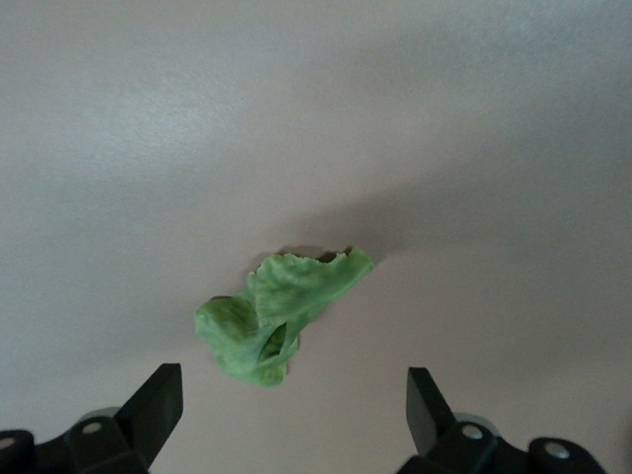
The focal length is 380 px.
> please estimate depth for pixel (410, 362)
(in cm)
That's 27.4 centimetres.
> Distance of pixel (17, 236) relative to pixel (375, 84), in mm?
I get 243 millimetres.
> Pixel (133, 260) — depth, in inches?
Pixel (133, 260) sits about 9.8 inches away.
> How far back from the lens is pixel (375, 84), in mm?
It's about 210 millimetres away.
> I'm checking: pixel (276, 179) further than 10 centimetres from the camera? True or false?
True
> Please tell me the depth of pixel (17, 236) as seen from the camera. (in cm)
Approximately 24.4 centimetres.
